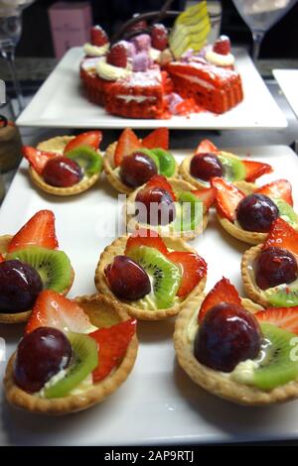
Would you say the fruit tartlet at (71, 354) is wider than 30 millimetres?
yes

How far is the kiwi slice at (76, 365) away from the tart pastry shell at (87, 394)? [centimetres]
1.7 centimetres

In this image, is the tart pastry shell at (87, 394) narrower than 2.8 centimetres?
no

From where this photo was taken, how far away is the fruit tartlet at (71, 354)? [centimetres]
34.5 centimetres

